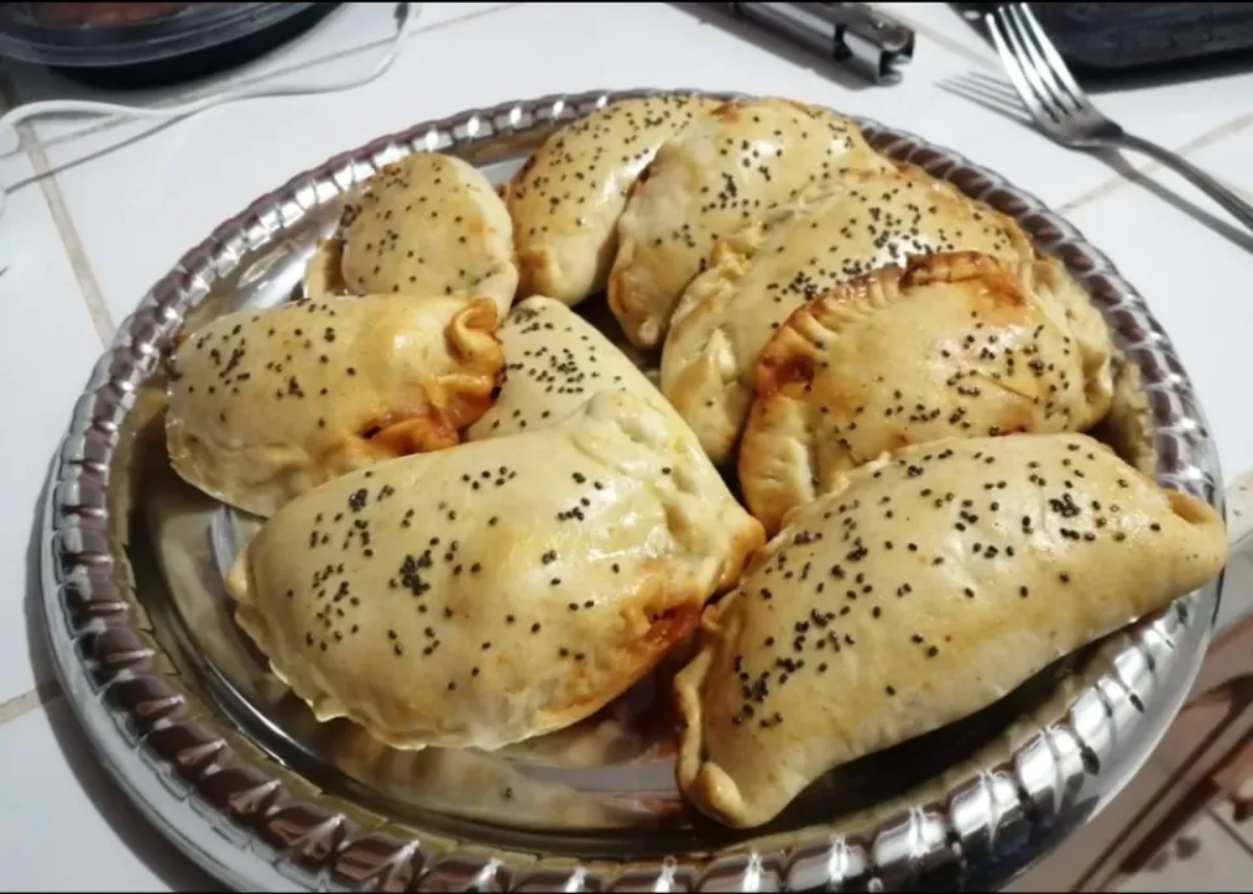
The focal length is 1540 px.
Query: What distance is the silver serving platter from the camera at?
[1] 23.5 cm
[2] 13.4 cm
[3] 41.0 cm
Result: [3]
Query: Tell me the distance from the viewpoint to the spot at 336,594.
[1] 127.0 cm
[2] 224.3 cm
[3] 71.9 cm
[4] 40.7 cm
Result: [4]
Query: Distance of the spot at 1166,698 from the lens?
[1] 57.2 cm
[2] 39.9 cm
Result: [2]
